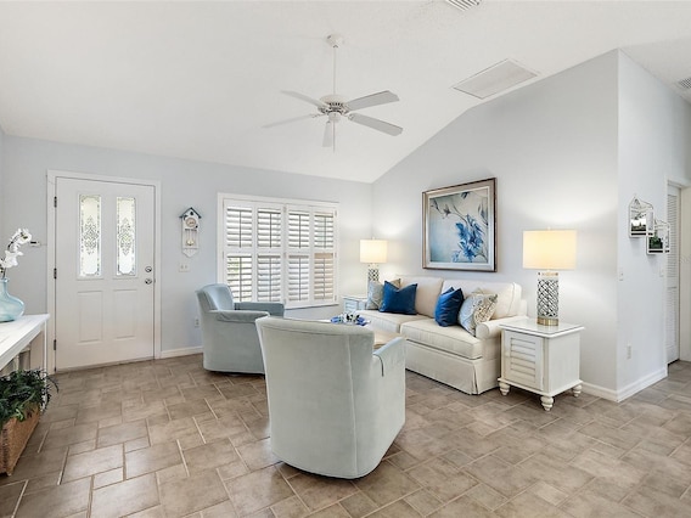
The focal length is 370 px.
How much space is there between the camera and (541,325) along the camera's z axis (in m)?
3.42

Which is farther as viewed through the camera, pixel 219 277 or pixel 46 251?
pixel 219 277

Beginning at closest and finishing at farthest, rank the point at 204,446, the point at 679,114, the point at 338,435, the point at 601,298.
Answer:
the point at 338,435 → the point at 204,446 → the point at 601,298 → the point at 679,114

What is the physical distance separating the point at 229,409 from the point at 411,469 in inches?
62.7

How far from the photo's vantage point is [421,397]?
3376 millimetres

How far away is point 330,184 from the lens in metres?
5.75

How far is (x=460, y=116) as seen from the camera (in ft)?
15.3

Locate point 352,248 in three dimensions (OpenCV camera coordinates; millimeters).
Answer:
(98, -172, 6041)

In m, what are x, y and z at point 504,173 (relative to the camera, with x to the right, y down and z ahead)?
(1.78, -0.97, 4.23)

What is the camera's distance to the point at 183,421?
281cm

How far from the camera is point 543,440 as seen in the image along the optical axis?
2.61 metres

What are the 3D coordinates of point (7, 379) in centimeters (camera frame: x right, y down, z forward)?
(-234, 84, 245)

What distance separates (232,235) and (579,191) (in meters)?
3.95

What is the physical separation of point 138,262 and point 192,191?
108 cm

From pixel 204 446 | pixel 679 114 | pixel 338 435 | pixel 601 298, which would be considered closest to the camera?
pixel 338 435

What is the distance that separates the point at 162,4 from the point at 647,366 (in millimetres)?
5233

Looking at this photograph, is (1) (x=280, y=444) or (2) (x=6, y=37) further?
(2) (x=6, y=37)

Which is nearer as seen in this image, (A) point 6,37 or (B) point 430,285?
(A) point 6,37

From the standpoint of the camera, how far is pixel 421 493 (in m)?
2.01

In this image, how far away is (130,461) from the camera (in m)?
2.25

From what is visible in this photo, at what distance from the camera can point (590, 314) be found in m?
3.54

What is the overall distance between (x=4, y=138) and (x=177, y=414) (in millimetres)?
3313

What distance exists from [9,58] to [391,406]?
388 centimetres
